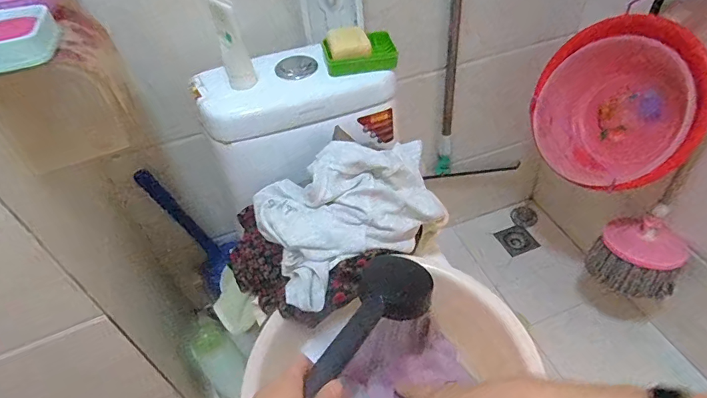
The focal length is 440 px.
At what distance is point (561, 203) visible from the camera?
1.366 metres

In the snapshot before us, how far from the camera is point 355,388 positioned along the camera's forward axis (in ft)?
1.786

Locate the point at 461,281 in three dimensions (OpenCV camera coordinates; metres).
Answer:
(0.146, 0.111, 0.587)

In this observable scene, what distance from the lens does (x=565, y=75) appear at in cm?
94.7

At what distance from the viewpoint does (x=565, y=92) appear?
3.155ft

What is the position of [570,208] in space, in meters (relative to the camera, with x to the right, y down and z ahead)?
(0.677, 0.028, 1.357)

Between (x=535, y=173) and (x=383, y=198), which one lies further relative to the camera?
(x=535, y=173)

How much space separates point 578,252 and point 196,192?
1.142m

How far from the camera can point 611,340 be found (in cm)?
109.4

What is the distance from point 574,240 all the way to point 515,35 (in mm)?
704

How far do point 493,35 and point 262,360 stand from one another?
0.861m

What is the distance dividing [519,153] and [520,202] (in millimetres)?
236

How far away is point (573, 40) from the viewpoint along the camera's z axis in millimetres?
900

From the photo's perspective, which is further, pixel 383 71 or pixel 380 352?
pixel 383 71

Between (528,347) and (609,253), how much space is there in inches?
21.28

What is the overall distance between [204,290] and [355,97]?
634 mm

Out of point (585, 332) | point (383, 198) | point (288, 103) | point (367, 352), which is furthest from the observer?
point (585, 332)

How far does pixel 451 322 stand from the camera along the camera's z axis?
0.640 metres

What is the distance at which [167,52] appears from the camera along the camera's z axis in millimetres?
775

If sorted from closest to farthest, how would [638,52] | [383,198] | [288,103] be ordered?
[383,198], [288,103], [638,52]

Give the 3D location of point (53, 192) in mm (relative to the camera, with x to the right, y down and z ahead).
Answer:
(-388, -8, 562)

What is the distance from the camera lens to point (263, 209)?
64.2 centimetres

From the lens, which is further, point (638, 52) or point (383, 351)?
point (638, 52)
